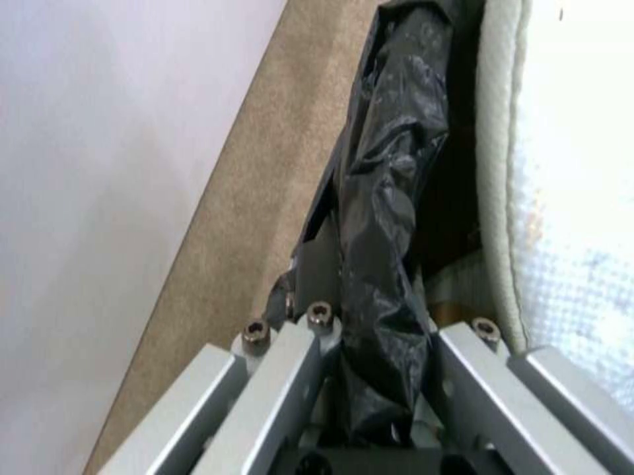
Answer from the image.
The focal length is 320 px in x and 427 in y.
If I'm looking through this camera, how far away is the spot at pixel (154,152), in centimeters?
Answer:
37.9 centimeters.
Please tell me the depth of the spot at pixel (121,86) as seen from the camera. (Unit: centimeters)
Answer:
30.3 centimeters.
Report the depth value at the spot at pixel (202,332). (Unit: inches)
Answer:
Close to 18.8 inches.
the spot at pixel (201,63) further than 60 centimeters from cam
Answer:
nope
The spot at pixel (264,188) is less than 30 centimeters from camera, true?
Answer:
nope
